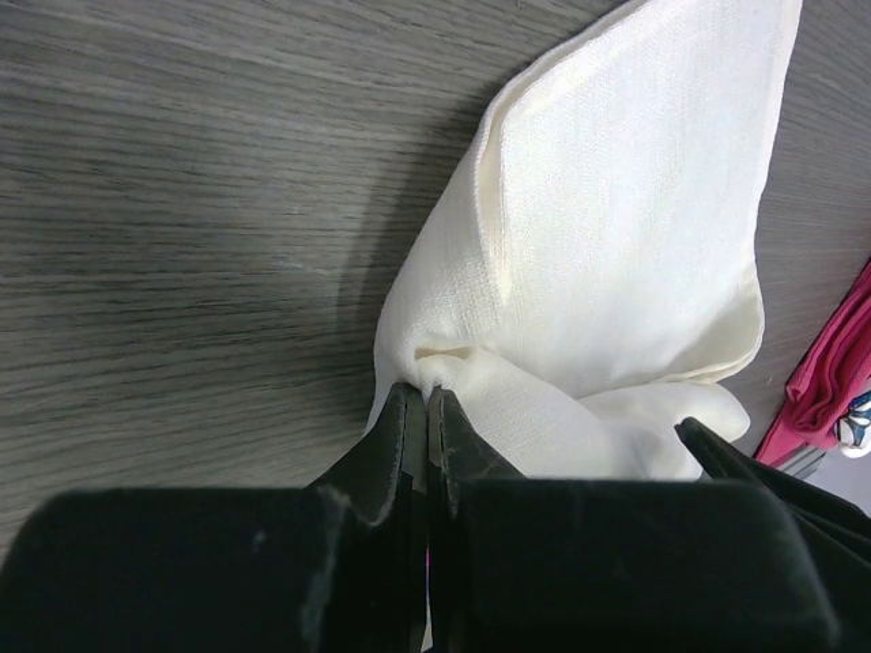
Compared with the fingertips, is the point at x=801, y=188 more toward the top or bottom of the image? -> Top
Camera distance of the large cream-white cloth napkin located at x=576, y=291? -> Roughly 189 millimeters
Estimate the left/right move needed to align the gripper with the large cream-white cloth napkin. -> 53 millimeters to the right
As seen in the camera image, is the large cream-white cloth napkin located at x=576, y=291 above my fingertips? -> Yes
